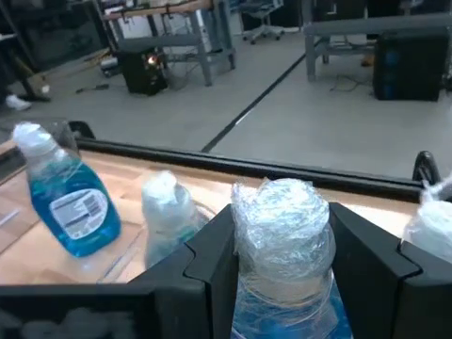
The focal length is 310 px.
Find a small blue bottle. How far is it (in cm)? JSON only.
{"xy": [72, 203], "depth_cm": 34.4}
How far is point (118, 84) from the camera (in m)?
3.918
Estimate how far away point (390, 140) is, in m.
2.002
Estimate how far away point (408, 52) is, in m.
2.277
